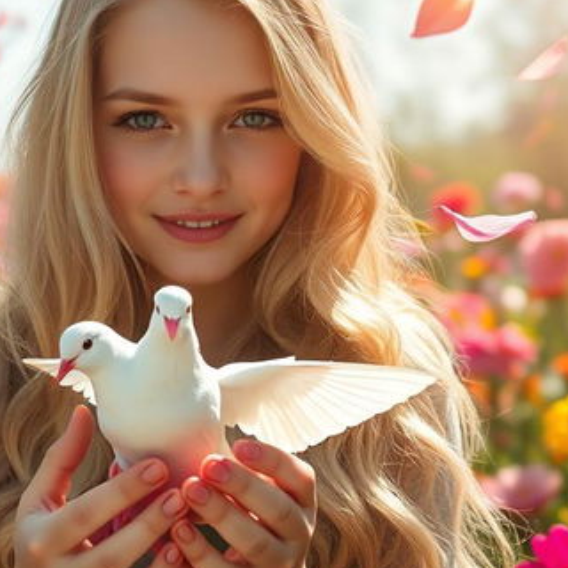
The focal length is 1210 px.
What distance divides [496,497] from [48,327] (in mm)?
715

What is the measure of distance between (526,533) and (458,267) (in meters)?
1.04

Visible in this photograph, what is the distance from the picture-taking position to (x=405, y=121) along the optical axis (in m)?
7.41

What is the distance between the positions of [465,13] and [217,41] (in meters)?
0.21

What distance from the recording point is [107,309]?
1084 millimetres

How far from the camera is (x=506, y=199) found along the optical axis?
98.4 inches

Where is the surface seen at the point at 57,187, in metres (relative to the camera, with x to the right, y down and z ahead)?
(-0.21, -0.09, 1.11)

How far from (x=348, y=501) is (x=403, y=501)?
0.20ft

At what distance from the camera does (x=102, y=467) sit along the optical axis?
42.5 inches

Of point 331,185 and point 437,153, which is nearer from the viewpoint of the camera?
point 331,185

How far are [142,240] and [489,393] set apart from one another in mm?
1106

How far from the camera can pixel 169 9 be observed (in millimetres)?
1024

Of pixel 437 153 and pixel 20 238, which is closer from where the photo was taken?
pixel 20 238

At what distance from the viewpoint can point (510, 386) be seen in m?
2.04

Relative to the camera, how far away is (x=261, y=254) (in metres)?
1.16

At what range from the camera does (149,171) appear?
101cm

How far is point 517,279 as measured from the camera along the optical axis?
2.68m

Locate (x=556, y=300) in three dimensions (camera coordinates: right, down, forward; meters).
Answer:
(0.50, 0.03, 2.29)

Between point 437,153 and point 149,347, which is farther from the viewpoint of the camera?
point 437,153

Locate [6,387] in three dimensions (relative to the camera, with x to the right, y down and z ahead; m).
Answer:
(-0.27, 0.10, 1.14)

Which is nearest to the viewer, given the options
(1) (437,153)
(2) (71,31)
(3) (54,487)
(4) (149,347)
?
(4) (149,347)

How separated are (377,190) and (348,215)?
0.12 ft

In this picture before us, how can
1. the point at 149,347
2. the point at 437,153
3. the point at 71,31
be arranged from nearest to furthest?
the point at 149,347, the point at 71,31, the point at 437,153
